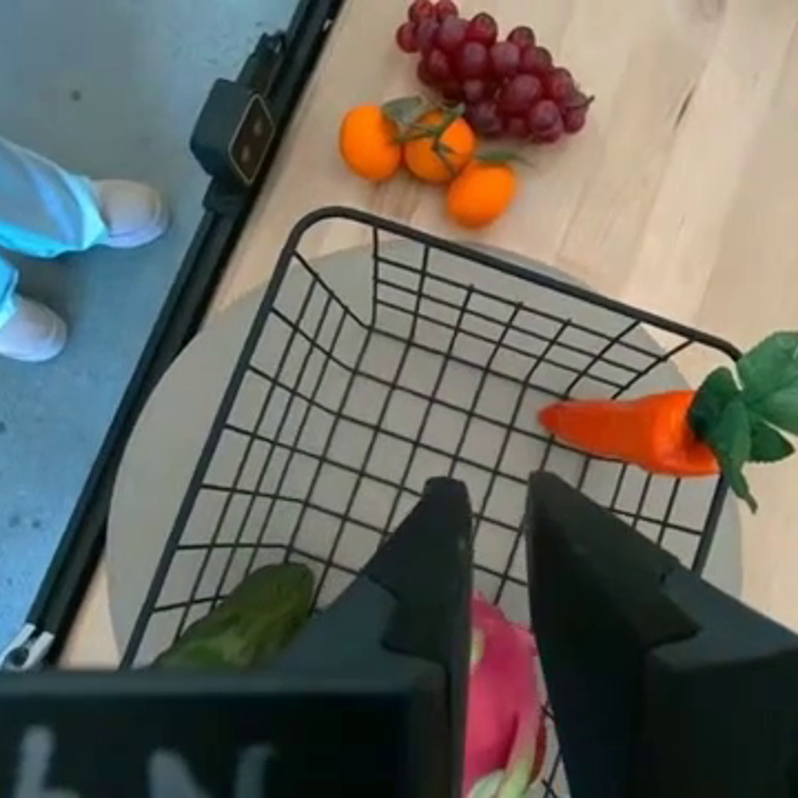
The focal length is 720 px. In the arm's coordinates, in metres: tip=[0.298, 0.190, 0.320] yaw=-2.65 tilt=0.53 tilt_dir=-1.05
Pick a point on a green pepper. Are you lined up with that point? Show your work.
Green pepper: pixel (240, 615)
Where the gripper would land: (437, 521)
Offset right in the image ~ -0.098 m
Offset up in the image ~ -0.045 m
Image right, in the arm's axes = (cos(yaw), sin(yaw)) = (cos(-2.65), sin(-2.65)) = (-0.882, -0.472)
Image up, in the arm's axes = (-sin(yaw), cos(yaw)) = (0.472, -0.882)
Move = offset right * image right + offset up * image up = -0.098 * (-0.882, -0.472) + (-0.045) * (0.472, -0.882) = (0.065, 0.086) m
Target = tip + move = (0.298, 0.190) + (0.065, 0.086) = (0.363, 0.276) m
Length of the move = sqrt(0.065**2 + 0.086**2) = 0.108 m
Lined up (within 0.02 m)? 0.108 >= 0.02, so no
